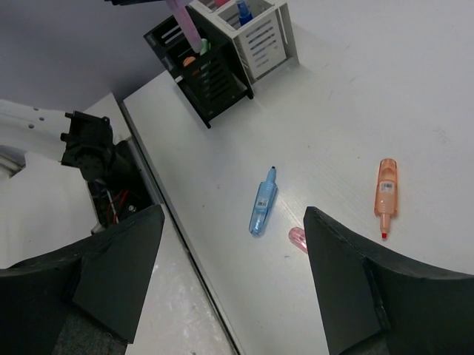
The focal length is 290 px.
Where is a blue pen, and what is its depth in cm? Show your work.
Location: (267, 188)
Edge pixels: (253, 235), (274, 166)
Apparent size = √((274 - 253)² + (235 - 166)²) = 72 px
Actual size ≈ 11.4 cm
Depth = focal length × actual size / apparent size = 290 × 11.4 / 72 = 45.9 cm
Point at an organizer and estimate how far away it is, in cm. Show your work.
Location: (215, 81)
Edge pixels: (176, 81), (231, 43)
Apparent size = √((231 - 176)² + (81 - 43)²) = 67 px
Actual size ≈ 10.9 cm
Depth = focal length × actual size / apparent size = 290 × 10.9 / 67 = 47.2 cm
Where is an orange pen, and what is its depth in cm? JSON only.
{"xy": [386, 208], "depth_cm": 36.6}
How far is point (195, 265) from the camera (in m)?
0.43
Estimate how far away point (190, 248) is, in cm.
44.8
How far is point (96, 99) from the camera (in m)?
0.73
